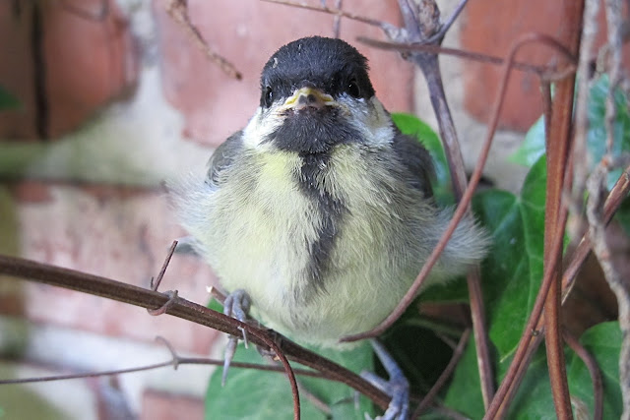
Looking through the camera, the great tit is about 21 cm away.
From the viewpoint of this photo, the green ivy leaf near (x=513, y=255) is 23 cm away.
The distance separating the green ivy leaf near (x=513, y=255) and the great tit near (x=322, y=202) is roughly 5 cm.
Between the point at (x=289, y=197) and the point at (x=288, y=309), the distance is 3 cm.
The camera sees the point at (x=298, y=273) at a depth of 22 cm.
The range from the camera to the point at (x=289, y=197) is 22 cm.
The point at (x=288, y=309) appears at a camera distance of 22 cm.
